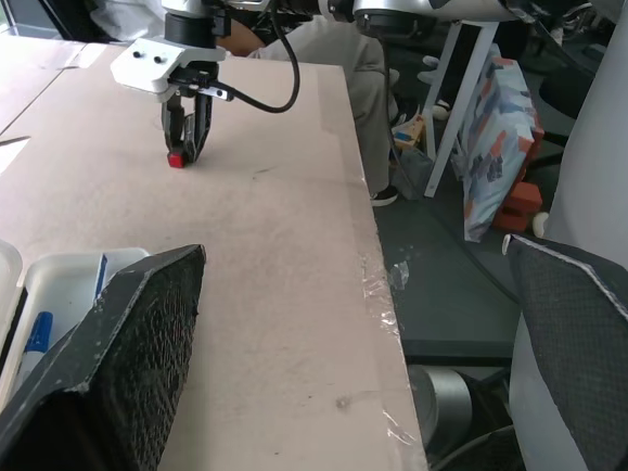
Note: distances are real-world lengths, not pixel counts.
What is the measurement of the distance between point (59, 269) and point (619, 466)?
0.34 meters

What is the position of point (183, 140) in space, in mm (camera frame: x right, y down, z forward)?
(-124, -91, 409)

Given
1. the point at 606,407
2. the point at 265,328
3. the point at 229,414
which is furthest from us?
the point at 265,328

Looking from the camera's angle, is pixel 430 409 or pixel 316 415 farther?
pixel 430 409

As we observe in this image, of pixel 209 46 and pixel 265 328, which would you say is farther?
pixel 209 46

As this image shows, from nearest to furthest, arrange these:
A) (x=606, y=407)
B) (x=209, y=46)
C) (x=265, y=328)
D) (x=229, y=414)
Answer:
1. (x=606, y=407)
2. (x=229, y=414)
3. (x=265, y=328)
4. (x=209, y=46)

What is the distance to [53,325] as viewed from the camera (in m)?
0.28

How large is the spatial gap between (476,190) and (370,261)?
1132 millimetres

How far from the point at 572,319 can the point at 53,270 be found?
0.33m

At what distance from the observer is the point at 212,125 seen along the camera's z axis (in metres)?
0.48

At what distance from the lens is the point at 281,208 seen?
1.288ft

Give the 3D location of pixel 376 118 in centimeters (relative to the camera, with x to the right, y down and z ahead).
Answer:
(16.7, -30.9, 113.3)

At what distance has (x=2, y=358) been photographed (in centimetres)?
25.9

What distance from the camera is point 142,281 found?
2.83 inches

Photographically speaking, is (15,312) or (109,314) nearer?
(109,314)

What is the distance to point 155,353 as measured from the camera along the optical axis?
7.2cm

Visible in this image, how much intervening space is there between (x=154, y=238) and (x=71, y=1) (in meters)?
0.81

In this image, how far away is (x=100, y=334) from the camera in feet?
0.20

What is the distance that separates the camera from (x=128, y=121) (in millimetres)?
484

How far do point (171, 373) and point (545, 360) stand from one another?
73mm

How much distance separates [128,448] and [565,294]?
0.254 feet

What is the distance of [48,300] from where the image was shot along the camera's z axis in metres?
0.30

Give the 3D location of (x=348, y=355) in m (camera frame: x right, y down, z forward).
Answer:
(0.024, 0.082, 0.291)
